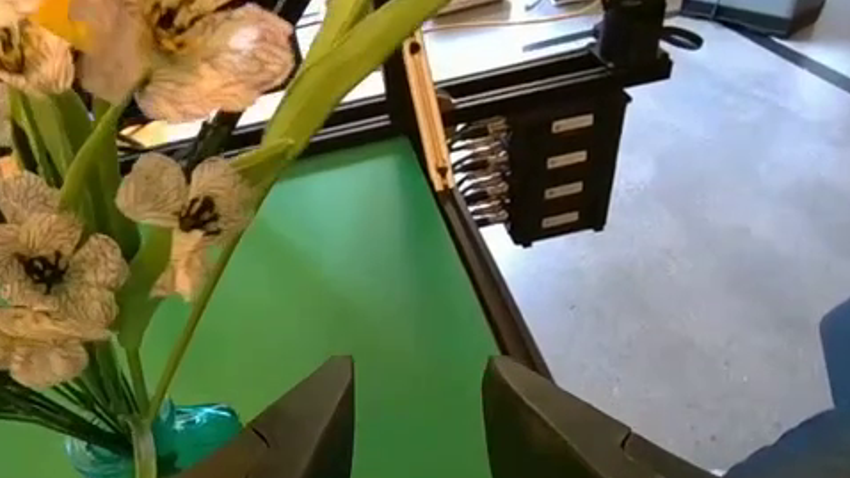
Only counting the approach direction, the vase at (196, 427) is forward of the fingertip plane by 13 cm.
The alignment correction needed for the vase at (196, 427) in the gripper frame is 8 cm left and 9 cm down.
